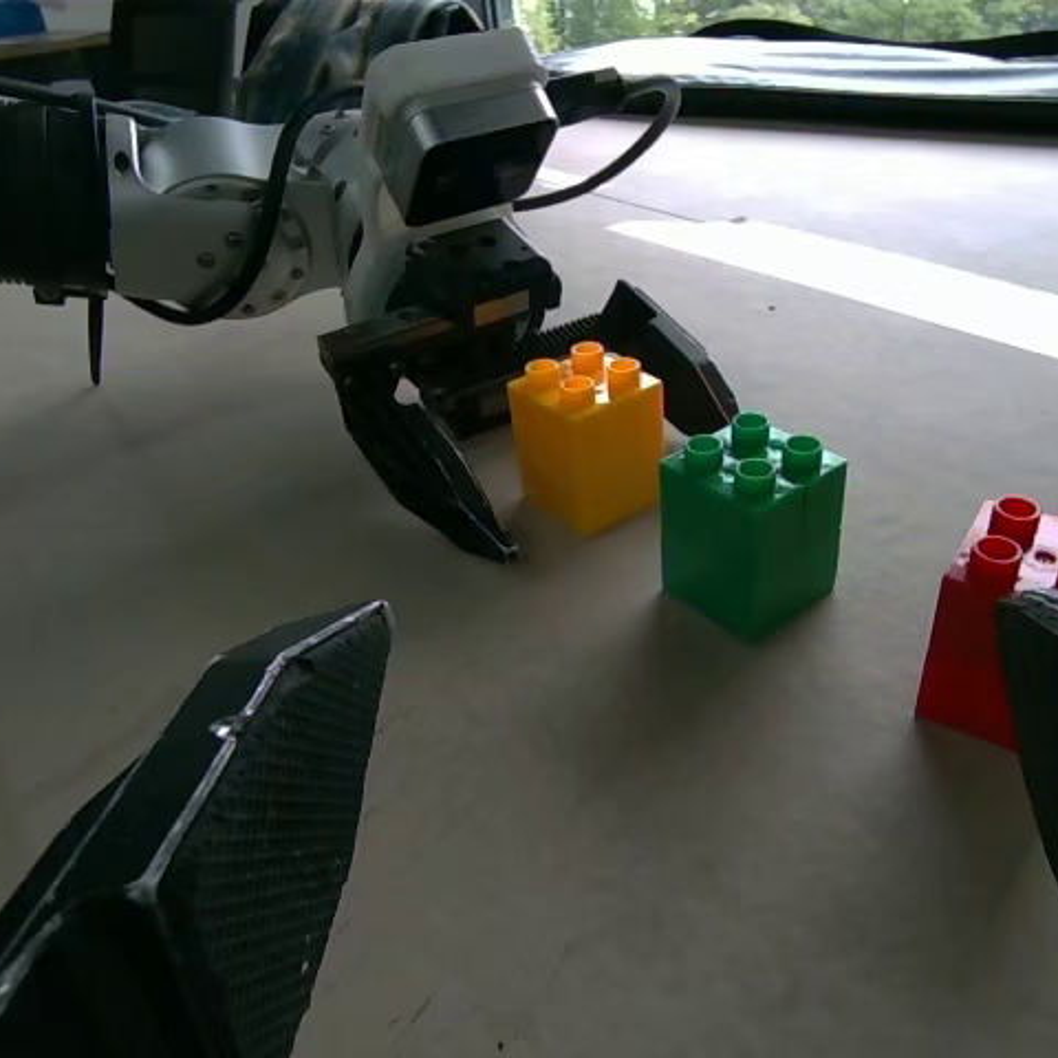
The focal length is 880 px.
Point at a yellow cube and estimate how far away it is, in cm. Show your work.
Pixel: (587, 413)
Endpoints: (578, 345), (604, 528)
Apparent size = sqrt((604 - 578)**2 + (528 - 345)**2) = 185 px
True size ~ 5.2 cm
Distance from the camera = focal length * true size / apparent size = 880 * 5.2 / 185 = 24.7 cm
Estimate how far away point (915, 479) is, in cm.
25.6
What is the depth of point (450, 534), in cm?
24.6
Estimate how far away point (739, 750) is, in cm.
18.4
